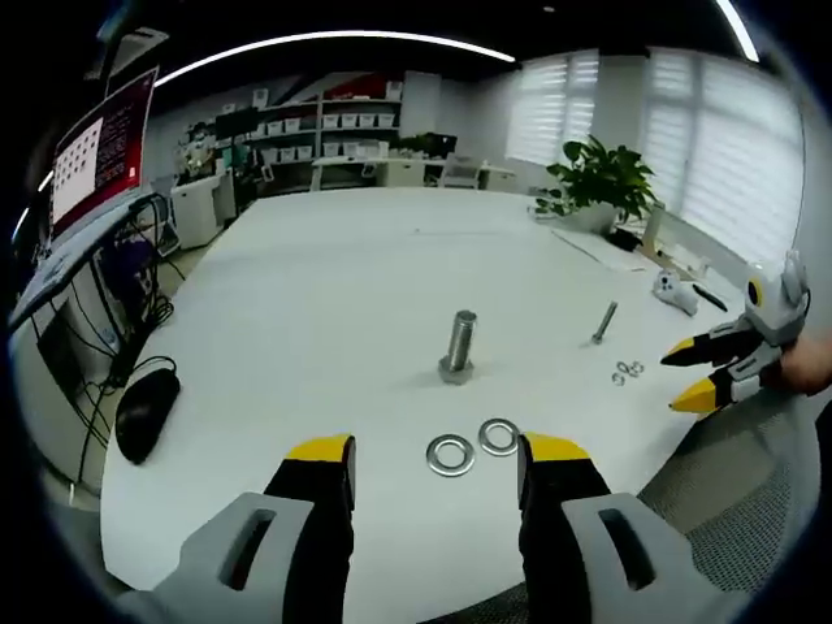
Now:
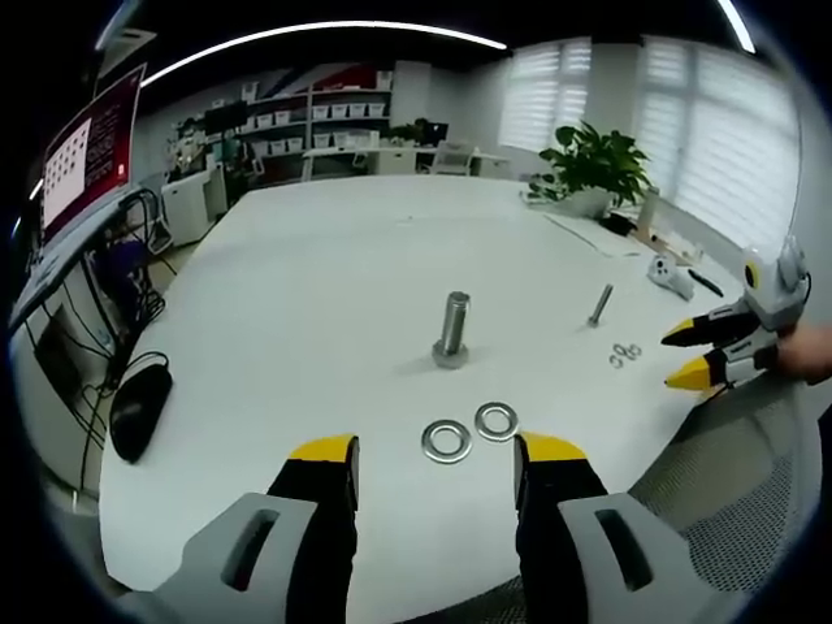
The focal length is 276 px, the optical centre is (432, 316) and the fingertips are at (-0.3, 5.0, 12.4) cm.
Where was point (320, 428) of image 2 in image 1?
[319, 431]
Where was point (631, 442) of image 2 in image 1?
[631, 456]
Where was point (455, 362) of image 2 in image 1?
[461, 377]
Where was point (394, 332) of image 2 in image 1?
[401, 346]
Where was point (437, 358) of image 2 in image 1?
[443, 373]
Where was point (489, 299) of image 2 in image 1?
[495, 316]
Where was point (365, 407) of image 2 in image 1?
[371, 417]
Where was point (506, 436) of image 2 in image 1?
[508, 451]
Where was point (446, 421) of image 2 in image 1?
[450, 436]
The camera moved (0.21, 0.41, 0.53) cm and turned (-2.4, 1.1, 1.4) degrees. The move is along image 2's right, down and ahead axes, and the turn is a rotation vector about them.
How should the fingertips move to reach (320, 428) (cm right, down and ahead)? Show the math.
Match in image 1: (319, 431)
Lens distortion: too large to triangulate
Estimated depth ≈ 18.6 cm
Right of the camera ≈ -8.6 cm
Down from the camera ≈ 8.6 cm
Offset = (right, down, depth) − fingertips = (-8.6, 8.6, 18.6) − (-0.3, 5.0, 12.4) = (-8.3, 3.6, 6.2) cm
Between the fingers? no
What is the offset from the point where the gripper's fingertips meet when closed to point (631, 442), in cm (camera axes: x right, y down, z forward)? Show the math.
Match in image 1: (631, 456)
Lens distortion: too large to triangulate
Estimated depth ≈ 18.4 cm
Right of the camera ≈ 18.2 cm
Down from the camera ≈ 11.6 cm
Offset = (right, down, depth) − fingertips = (18.2, 11.6, 18.4) − (-0.3, 5.0, 12.4) = (18.5, 6.6, 6.0) cm
Between the fingers? no
